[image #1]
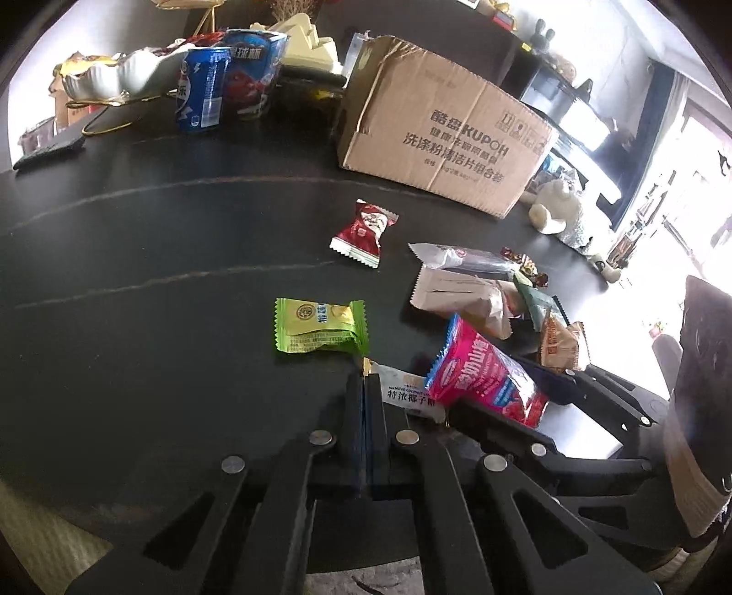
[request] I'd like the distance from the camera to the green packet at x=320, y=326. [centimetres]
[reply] ~13.6 centimetres
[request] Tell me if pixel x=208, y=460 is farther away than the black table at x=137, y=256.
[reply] nope
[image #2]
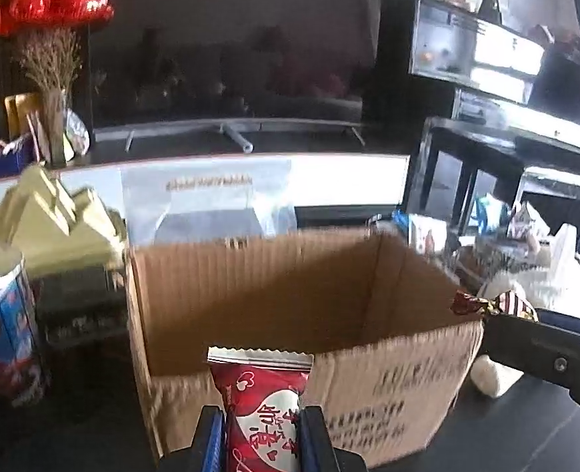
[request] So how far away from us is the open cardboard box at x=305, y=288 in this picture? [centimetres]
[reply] ~37.5 centimetres
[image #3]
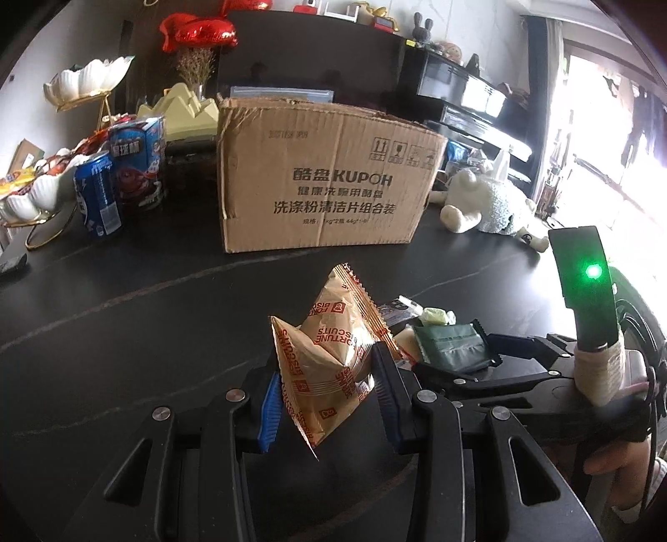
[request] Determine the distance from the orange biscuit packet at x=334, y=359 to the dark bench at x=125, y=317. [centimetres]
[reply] ~19.7 centimetres
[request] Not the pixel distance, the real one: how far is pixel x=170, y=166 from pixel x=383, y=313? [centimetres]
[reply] ~35.4 centimetres
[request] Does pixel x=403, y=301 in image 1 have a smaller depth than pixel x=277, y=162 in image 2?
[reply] yep
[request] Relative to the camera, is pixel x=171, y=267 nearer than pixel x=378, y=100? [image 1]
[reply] yep
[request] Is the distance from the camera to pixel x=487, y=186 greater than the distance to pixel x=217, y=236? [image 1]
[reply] yep
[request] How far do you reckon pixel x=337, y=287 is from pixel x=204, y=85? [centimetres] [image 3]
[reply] ~165.2 centimetres
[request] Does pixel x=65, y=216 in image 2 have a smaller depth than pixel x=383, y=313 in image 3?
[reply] nope
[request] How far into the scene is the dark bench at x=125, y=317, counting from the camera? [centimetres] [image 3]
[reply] ~17.2 centimetres
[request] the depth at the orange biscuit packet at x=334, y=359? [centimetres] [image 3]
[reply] ~9.8 centimetres
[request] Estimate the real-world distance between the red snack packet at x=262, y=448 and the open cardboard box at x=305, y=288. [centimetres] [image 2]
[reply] ~27.6 centimetres
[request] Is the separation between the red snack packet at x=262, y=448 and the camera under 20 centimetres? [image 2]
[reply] yep
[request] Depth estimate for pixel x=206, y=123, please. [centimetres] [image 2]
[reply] ~160.2 centimetres
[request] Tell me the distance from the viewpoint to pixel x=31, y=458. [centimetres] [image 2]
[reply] ~26.5 centimetres
